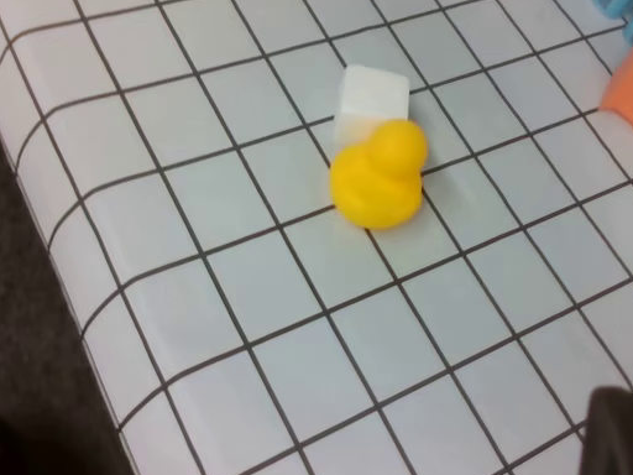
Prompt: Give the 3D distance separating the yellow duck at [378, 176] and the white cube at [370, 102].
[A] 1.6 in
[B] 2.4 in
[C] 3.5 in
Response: A

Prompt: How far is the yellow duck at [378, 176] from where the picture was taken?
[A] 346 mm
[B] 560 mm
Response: A

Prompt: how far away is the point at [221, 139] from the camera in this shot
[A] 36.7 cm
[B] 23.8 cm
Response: A

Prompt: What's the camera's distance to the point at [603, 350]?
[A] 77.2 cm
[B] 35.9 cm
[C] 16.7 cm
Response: B

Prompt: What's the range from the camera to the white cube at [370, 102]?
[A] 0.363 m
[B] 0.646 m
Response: A

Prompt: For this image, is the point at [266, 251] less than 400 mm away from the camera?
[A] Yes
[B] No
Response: A

